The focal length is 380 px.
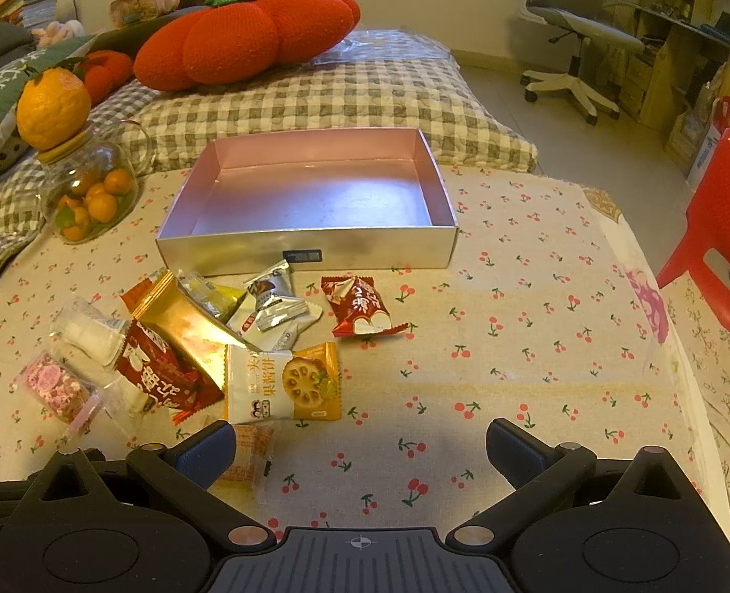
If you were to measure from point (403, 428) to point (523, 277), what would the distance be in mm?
180

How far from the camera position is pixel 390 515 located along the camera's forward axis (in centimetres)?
19.9

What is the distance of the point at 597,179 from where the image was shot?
115.4cm

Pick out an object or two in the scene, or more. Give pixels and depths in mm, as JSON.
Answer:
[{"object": "pink flowery bar", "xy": [52, 382], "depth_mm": 229}, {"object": "gold pouch", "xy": [183, 317], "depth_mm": 239}, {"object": "orange-and-white biscuit pack", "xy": [283, 382], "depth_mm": 227}, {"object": "red candy", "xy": [361, 305], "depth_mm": 265}, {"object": "small orange wafer pack", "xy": [249, 457], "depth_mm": 200}, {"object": "red packet", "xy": [159, 372], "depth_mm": 212}]

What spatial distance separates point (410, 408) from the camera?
0.246m

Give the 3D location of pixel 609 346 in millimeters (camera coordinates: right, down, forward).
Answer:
(207, 37, 276)

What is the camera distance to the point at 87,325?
0.897ft

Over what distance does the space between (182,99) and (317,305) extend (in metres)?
0.420

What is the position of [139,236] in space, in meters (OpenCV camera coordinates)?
(-0.257, -0.074, 0.384)

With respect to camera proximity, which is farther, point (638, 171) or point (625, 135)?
point (625, 135)

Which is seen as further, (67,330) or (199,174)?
(199,174)

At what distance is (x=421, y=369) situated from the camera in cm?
26.5

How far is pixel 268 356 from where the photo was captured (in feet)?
0.750

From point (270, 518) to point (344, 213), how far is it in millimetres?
287

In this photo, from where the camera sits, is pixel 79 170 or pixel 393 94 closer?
pixel 79 170

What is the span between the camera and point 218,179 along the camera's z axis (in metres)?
0.435

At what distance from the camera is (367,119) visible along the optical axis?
1.470 ft

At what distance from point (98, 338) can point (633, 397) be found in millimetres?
441
